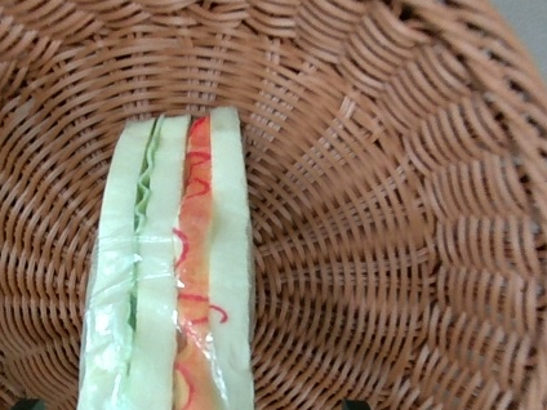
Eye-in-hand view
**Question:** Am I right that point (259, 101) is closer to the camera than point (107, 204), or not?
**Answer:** No

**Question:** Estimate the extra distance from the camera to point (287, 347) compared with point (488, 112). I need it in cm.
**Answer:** 5.7 centimeters

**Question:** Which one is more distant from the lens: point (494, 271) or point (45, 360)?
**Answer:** Point (45, 360)

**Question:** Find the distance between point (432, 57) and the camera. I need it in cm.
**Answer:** 17.2 centimeters

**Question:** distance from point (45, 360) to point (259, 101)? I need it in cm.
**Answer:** 15.9 centimeters

